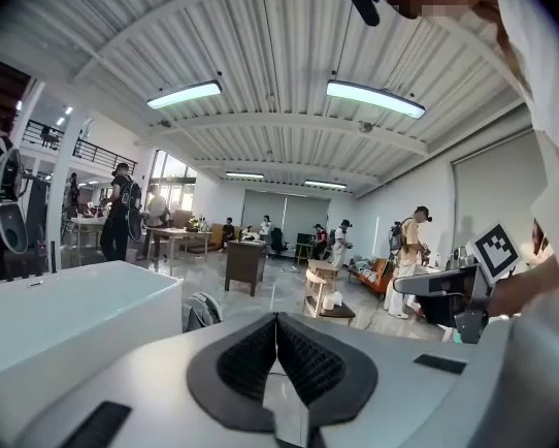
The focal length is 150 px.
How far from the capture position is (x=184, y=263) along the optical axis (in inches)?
117.78

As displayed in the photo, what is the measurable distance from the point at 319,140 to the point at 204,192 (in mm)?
3674

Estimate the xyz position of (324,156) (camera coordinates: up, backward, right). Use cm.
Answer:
(164.1, -359.1, 108.2)

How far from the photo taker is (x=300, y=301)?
2125 millimetres

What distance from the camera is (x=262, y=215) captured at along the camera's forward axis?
15.512 feet

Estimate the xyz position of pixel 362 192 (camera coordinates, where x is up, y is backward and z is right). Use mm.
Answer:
(1019, -4611, 2612)

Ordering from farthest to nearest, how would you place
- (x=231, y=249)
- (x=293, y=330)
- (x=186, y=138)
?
(x=186, y=138)
(x=231, y=249)
(x=293, y=330)

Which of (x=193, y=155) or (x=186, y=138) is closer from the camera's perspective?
(x=186, y=138)

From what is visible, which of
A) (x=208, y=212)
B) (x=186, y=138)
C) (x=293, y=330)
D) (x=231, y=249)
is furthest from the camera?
(x=208, y=212)

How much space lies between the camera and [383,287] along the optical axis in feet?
8.027

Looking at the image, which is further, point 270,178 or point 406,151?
point 270,178

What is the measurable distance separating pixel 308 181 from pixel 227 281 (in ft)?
11.319

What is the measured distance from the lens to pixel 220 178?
4633mm

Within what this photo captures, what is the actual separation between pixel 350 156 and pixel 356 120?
1253 mm

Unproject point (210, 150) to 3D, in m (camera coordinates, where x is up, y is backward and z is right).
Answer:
(2.008, -3.805, -1.813)

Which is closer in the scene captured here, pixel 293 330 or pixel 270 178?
pixel 293 330

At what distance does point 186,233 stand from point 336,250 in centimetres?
323.6

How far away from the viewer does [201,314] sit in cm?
93.3

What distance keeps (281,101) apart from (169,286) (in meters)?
2.656

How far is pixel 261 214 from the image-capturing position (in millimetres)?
4737

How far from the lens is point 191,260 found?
10.841ft

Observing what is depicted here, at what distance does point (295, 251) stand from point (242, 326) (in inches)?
184.62

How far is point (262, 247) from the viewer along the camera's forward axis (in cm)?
228.0
